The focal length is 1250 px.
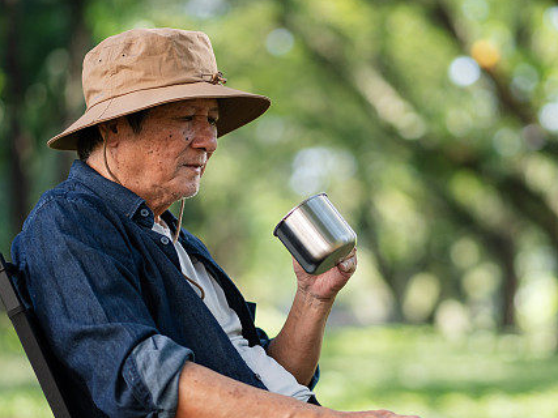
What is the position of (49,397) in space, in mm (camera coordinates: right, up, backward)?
(-535, -441, -2952)

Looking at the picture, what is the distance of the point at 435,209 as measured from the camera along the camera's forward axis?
32260 mm

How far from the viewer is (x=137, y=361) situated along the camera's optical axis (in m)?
2.77

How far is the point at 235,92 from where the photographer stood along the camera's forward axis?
3269 mm

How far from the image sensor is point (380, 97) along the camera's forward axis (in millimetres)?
23083

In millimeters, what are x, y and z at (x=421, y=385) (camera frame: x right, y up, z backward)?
(1885, -2349, -16436)

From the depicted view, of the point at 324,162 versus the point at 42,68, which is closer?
the point at 42,68

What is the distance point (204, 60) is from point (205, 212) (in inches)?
1280

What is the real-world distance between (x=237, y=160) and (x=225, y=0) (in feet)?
32.5

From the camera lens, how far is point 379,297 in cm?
6331

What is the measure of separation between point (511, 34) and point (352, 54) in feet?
11.0

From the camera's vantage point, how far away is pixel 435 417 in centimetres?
1277

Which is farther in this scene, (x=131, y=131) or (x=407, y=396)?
(x=407, y=396)

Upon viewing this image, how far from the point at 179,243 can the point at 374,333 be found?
30.4 meters

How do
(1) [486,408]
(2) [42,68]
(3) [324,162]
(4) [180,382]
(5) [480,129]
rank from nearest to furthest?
(4) [180,382] → (1) [486,408] → (2) [42,68] → (5) [480,129] → (3) [324,162]

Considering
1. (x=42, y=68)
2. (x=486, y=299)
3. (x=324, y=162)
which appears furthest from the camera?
(x=486, y=299)

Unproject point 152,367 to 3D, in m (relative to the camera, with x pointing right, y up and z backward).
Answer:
(-0.28, -0.35, -2.76)

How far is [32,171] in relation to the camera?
2211cm

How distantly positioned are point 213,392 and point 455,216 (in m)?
28.8

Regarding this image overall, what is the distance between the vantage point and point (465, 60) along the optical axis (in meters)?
23.9

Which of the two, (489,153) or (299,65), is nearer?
(489,153)

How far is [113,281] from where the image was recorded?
9.47 feet

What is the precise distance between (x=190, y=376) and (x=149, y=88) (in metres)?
0.80
